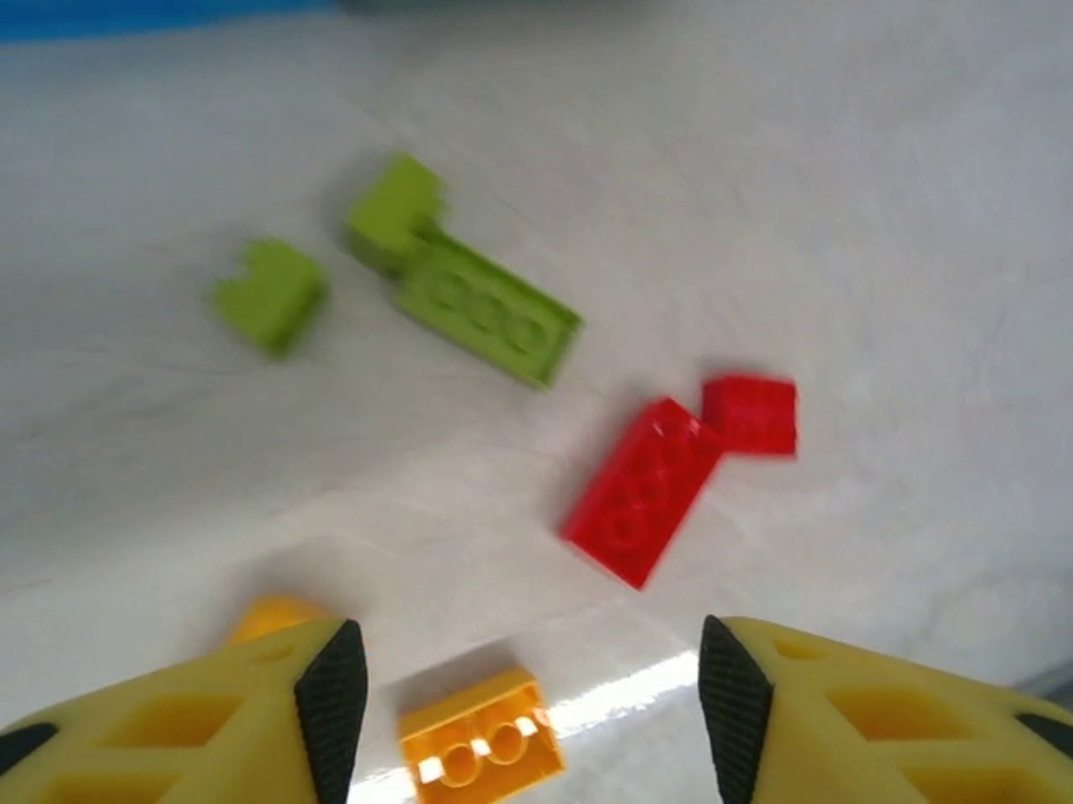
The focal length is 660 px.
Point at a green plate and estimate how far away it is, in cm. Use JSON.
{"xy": [488, 309], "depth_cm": 24.2}
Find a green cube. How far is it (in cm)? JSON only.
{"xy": [394, 208], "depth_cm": 21.5}
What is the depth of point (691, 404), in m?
0.265
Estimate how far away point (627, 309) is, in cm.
26.5
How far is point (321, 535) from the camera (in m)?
0.226
